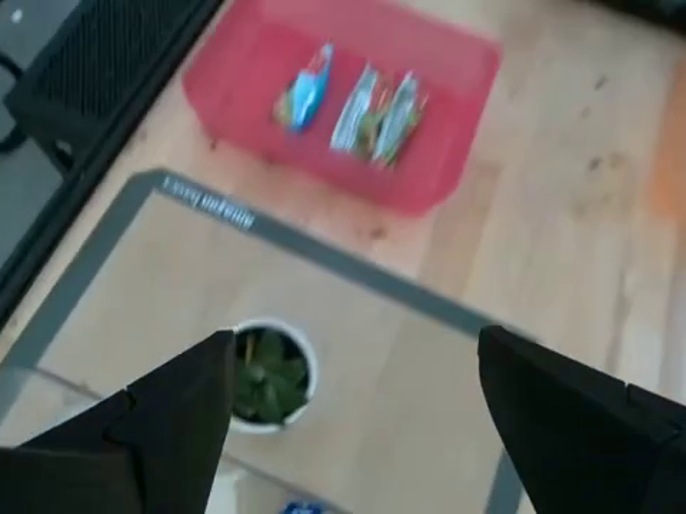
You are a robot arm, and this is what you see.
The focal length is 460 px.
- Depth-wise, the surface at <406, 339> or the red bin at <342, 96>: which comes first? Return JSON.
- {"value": "surface at <406, 339>"}
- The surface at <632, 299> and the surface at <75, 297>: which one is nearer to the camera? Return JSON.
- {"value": "surface at <75, 297>"}
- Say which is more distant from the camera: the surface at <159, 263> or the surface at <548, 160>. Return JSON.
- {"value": "surface at <548, 160>"}
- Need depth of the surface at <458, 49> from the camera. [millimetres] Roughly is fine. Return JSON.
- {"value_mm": 466}
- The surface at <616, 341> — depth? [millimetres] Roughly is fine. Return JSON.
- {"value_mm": 439}
